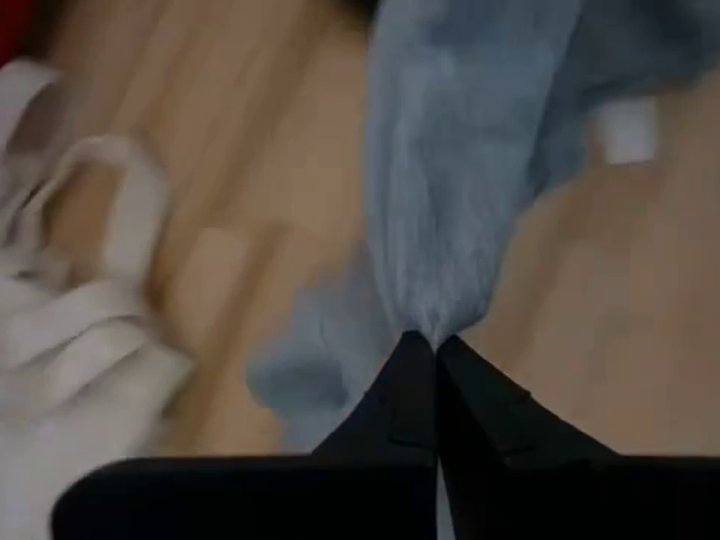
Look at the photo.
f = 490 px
- Out of the surface at [255, 77] and the surface at [68, 462], which one is the farther away?
- The surface at [255, 77].
- Would you say the surface at [143, 105] lies more than 20 centimetres from where the camera is? Reply YES or NO.
- YES.
- Is the surface at [108, 177] nearer the camera than the surface at [668, 363], or is it the reverse?
- The surface at [668, 363].
- Find the depth of the surface at [516, 395]. Use cm.
- 7 centimetres.
- How far from the camera would you say the surface at [119, 39] is? Use cm.
- 44 centimetres.
- How far are the surface at [119, 39] and the surface at [108, 177] from each other? Use cm.
- 13 centimetres.
- Length of the straight line joining the surface at [143, 105] and the surface at [516, 395]? Use cm.
- 44 centimetres.
- What distance is there between the surface at [68, 462] and the surface at [255, 77]? Use cm.
- 33 centimetres.
